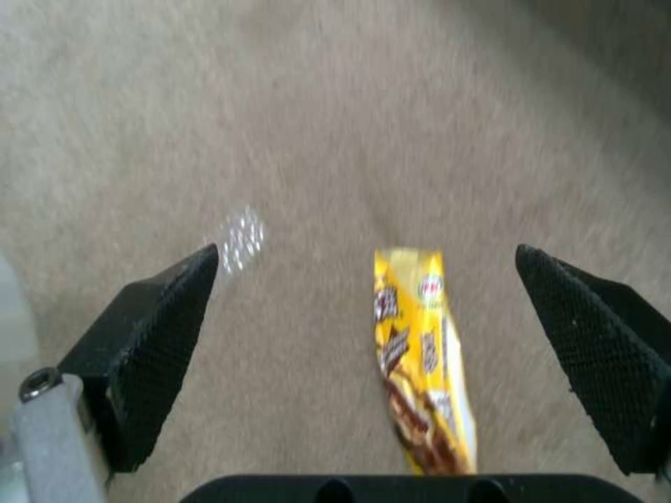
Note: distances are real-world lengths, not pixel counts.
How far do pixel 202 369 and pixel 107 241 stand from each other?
0.15 m

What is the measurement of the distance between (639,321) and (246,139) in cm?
35.3

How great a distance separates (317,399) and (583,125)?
0.32 metres

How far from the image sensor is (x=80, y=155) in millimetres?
386

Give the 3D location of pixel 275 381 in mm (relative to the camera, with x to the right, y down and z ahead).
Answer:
(-57, 86, 299)

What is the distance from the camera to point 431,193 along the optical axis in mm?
330

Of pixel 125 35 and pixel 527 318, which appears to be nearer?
pixel 527 318

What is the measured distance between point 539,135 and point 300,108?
0.24m

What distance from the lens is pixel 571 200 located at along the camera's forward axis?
0.31 m

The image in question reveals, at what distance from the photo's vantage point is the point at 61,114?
0.40m

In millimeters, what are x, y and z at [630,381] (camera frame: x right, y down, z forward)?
(63, 22, 74)

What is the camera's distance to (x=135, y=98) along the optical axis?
1.303 ft

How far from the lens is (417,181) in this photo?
13.21 inches

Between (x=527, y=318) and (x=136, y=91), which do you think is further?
(x=136, y=91)

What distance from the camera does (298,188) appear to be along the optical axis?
1.142ft

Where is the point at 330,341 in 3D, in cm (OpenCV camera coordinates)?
(-0.8, 6.1, 30.2)

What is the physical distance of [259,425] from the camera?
11.43 inches

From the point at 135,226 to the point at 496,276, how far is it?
1.169ft

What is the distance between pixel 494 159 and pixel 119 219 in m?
0.39

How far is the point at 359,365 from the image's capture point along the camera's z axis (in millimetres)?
293
